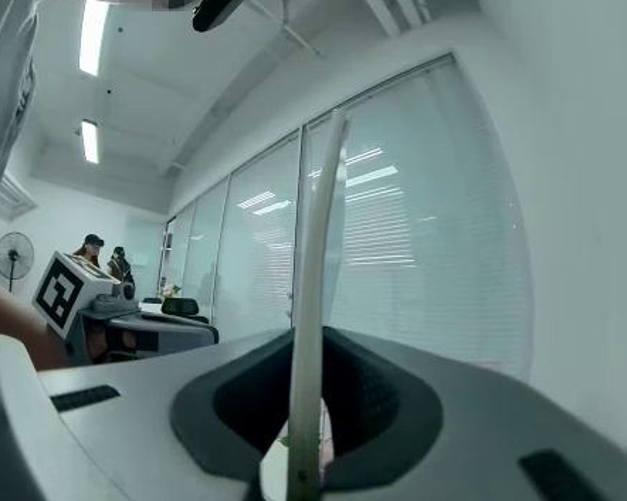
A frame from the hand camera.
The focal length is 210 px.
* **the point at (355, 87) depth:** 3.7 ft
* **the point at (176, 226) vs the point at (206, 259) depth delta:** 3.8 ft
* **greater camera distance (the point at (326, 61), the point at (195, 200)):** The point at (195, 200)
